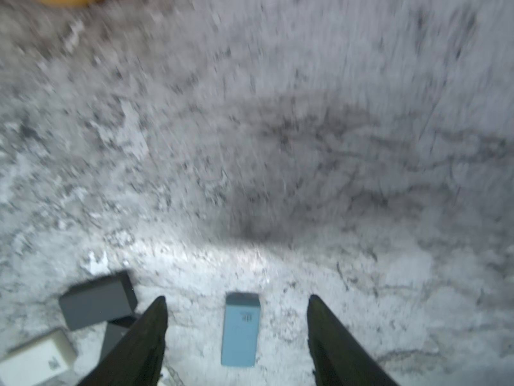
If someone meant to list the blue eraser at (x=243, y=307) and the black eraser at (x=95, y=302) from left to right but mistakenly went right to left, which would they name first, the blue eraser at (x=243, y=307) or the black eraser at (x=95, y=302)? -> the blue eraser
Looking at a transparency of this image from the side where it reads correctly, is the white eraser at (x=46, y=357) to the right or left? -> left
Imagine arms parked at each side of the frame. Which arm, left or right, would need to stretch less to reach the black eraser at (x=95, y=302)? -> left
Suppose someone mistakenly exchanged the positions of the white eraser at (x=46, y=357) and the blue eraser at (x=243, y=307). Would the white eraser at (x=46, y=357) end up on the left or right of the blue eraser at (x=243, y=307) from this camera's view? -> right
